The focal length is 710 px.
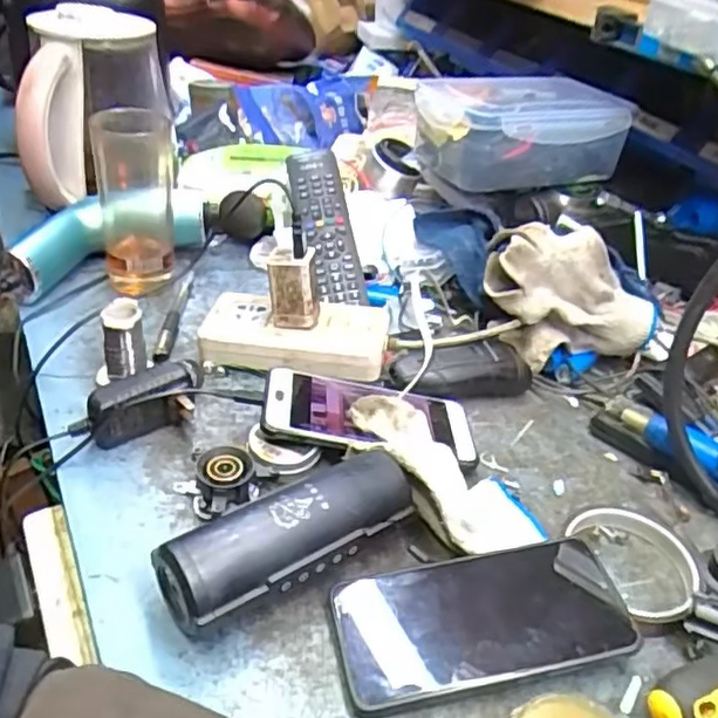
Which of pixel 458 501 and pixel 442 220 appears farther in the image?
pixel 442 220

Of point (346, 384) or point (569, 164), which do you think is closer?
point (346, 384)

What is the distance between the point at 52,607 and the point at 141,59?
1.743ft

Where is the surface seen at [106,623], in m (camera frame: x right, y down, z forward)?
(-0.139, 0.145, 0.393)

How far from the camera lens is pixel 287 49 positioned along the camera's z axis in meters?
0.99

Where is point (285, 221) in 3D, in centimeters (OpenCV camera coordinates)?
(-7.3, -13.5, 70.1)

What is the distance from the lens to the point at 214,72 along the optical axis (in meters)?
0.96

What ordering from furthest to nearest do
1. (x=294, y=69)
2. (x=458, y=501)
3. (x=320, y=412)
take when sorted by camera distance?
(x=294, y=69) > (x=320, y=412) > (x=458, y=501)

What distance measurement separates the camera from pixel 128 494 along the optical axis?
47.0cm

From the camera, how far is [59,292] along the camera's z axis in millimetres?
663

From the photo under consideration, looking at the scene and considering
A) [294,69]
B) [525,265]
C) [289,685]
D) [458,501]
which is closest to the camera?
[289,685]

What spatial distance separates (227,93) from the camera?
0.86 metres

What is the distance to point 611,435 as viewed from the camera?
55.4 centimetres

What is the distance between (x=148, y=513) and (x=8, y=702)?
0.602 ft

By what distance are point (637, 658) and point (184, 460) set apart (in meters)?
0.31

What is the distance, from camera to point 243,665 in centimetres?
38.2

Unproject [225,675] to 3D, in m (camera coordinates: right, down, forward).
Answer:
(-0.070, 0.166, 0.376)

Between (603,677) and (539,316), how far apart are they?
29.6cm

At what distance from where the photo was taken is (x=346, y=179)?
73.8 cm

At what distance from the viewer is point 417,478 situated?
1.439 feet

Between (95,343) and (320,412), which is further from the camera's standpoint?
(95,343)

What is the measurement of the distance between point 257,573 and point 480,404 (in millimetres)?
277

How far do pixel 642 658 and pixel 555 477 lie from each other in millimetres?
146
